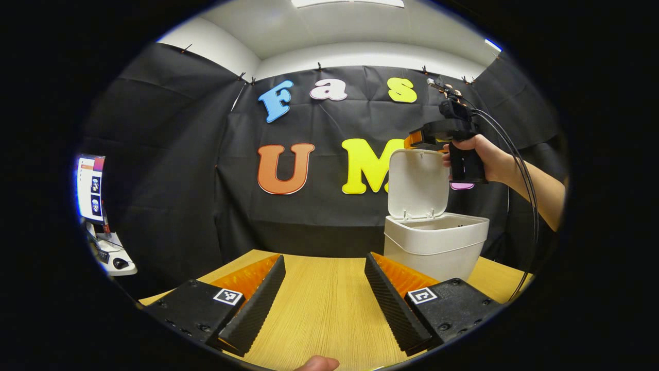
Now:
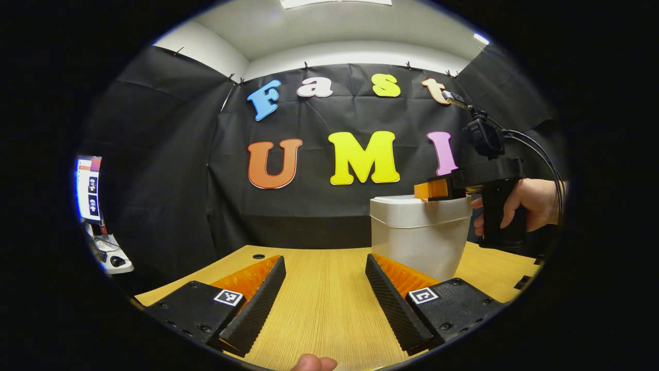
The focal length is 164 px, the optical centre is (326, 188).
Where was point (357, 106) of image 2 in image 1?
[372, 112]
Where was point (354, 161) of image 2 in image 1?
[367, 169]
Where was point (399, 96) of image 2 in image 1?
[415, 102]
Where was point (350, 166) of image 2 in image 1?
[363, 174]
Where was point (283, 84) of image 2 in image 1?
[295, 85]
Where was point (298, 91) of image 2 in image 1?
[311, 93]
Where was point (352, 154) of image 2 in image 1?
[366, 162]
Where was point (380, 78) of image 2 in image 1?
[396, 82]
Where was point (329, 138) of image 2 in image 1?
[343, 144]
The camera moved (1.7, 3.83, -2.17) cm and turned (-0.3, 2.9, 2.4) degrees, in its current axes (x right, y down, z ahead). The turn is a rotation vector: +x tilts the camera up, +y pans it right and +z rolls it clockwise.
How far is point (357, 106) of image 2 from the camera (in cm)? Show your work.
Match in image 1: (372, 112)
Lens distortion: too large to triangulate
Depth by eye ≈ 79.4 cm
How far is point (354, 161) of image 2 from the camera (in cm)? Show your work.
Match in image 1: (367, 169)
Lens distortion: small
Without the rotation = (367, 169) rotated by (0.3, -2.9, -2.4) degrees = (357, 167)
Shift in y = 167 - 161 = 6 px, too small to triangulate
Depth by eye ≈ 76.6 cm
